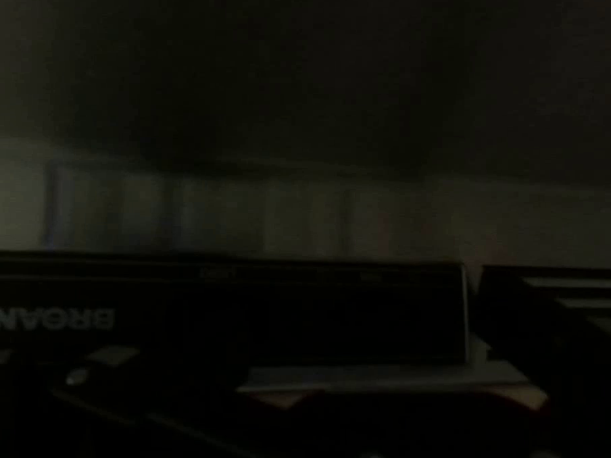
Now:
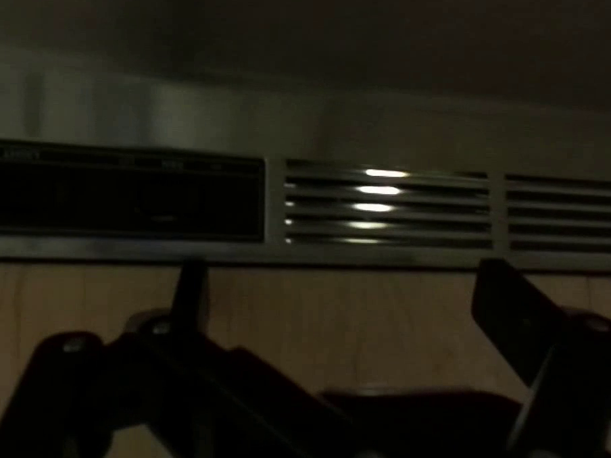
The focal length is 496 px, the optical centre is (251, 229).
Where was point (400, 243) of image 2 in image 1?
hidden
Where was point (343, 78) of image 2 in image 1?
[542, 176]
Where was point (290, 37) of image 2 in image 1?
[510, 143]
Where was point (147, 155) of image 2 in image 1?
[345, 268]
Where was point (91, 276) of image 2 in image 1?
hidden
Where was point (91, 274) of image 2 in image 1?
hidden
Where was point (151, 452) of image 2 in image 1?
out of view
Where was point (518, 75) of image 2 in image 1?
out of view
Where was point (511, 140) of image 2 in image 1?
out of view
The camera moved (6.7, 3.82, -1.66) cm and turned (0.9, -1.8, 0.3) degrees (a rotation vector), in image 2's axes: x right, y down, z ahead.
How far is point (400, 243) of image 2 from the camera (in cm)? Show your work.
In image 1: hidden, so can't triangulate
Estimated depth ≈ 18.0 cm
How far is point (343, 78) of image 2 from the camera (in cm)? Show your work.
In image 1: (542, 176)
Lens distortion: small
With the camera's turn undone = (542, 176) rotated by (-0.9, 1.8, -0.3) degrees = (563, 181)
Disparity in x = 563 - 343 = 220 px
Pixels from centre = 563 - 251 = 312 px
Depth = (focal length * move right - pixels from centre * move ahead) / disparity = (496 * 6.7 - 312 * (-1.66)) / 220 = (3323.2 - (-517.92)) / 220 = 3841.12 / 220 = 17.5 cm
